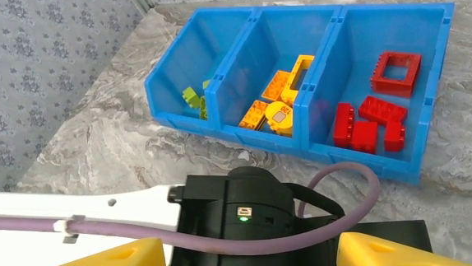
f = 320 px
At the same distance, could all of the red lego at 386,86 be captured in a frame sized to just contain the bright blue bin at 235,47?
A) no
B) yes
B
If the red lego at 386,86 and the yellow-orange lego at 272,92 swapped places, on which side of the red lego at 386,86 would the yellow-orange lego at 272,92 then be in the image, right or left?
A) left
B) right
B
If a pointer moved straight across the picture from right to left, would it pass the yellow-orange lego at 272,92 before the red lego at 386,86?
A) yes
B) no
B
If you rescaled a life-size picture of the bright blue bin at 235,47 to the real size of the red lego at 386,86, would it get smaller?
A) yes
B) no
A
